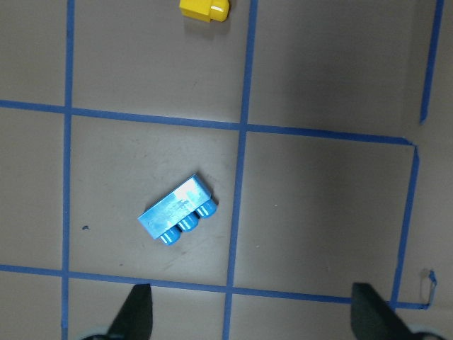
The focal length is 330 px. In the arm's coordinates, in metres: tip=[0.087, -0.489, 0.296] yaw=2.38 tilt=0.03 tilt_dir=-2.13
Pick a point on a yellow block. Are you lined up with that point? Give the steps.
Yellow block: at (207, 10)
Going straight down, the gripper lands at: (240, 193)
Gap right in the picture ≈ -0.037 m
Gap up in the picture ≈ 0.233 m
Picture right, in the arm's axes = (cos(yaw), sin(yaw)) = (cos(2.38), sin(2.38)) = (-0.724, 0.690)
Picture up, in the arm's axes = (-sin(yaw), cos(yaw)) = (-0.690, -0.724)
Move = gap right * picture right + gap up * picture up = -0.037 * (-0.724, 0.690) + 0.233 * (-0.690, -0.724) = (-0.134, -0.194) m
New position = tip + move = (0.087, -0.489) + (-0.134, -0.194) = (-0.047, -0.683) m
Length of the move = sqrt((-0.134)^2 + (-0.194)^2) = 0.236 m
Lined up (within 0.02 m)? 0.236 >= 0.02, so no
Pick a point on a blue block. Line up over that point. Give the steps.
Blue block: at (177, 212)
Going straight down, the gripper lands at: (240, 193)
Gap right in the picture ≈ -0.085 m
Gap up in the picture ≈ -0.018 m
Picture right, in the arm's axes = (cos(yaw), sin(yaw)) = (cos(2.38), sin(2.38)) = (-0.724, 0.690)
Picture up, in the arm's axes = (-sin(yaw), cos(yaw)) = (-0.690, -0.724)
Move = gap right * picture right + gap up * picture up = -0.085 * (-0.724, 0.690) + (-0.018) * (-0.690, -0.724) = (0.074, -0.046) m
New position = tip + move = (0.087, -0.489) + (0.074, -0.046) = (0.161, -0.535) m
Length of the move = sqrt(0.074^2 + (-0.046)^2) = 0.087 m
Lined up before moving (within 0.02 m)? 0.087 >= 0.02, so no
